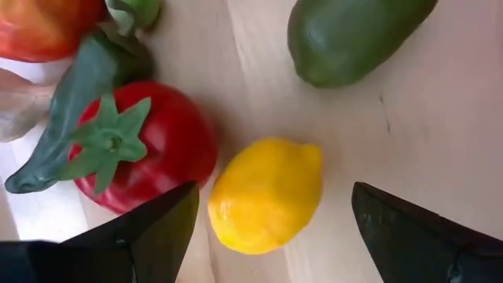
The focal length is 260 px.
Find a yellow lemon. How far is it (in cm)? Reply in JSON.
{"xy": [266, 195], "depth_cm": 11.3}
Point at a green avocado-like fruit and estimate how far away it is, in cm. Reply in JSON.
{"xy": [354, 35], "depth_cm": 10.2}
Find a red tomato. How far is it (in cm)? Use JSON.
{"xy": [141, 145], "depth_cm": 11.0}
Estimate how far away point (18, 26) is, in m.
0.123
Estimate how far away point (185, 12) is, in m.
0.161
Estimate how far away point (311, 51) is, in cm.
11.0
